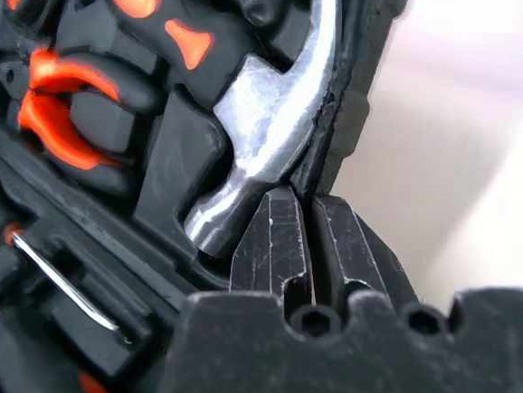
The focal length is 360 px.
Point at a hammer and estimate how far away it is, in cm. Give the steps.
Location: (267, 110)
Endpoints: (188, 237), (339, 6)
Apparent size = √((339 - 188)² + (237 - 6)²) = 276 px
Actual size ≈ 6.7 cm
Depth = focal length · actual size / apparent size = 360 · 6.7 / 276 = 8.7 cm
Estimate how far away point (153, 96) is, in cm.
10.4
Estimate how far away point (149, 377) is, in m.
0.097
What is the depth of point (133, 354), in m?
0.093
